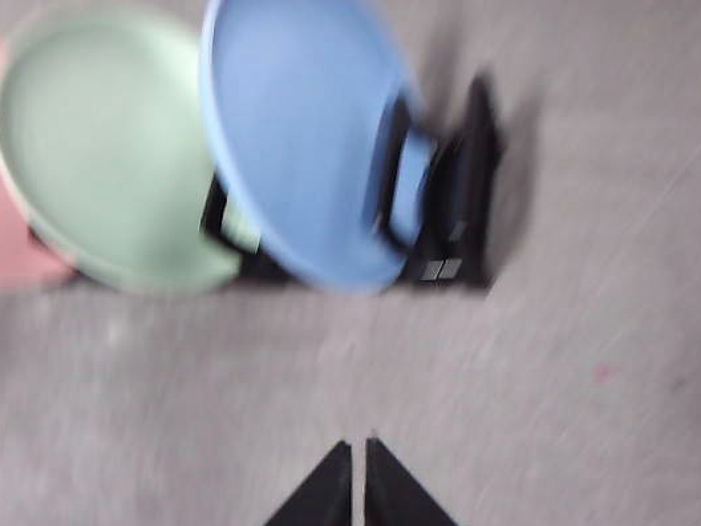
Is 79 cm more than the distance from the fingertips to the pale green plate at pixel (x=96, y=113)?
Yep

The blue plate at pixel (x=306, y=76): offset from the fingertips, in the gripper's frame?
Left by 3.0 cm / up by 7.6 cm / forward by 28.1 cm

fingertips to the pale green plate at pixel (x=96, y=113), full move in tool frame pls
Left by 17.7 cm / up by 5.3 cm / forward by 32.9 cm

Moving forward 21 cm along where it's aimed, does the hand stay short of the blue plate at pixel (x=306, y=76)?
Yep

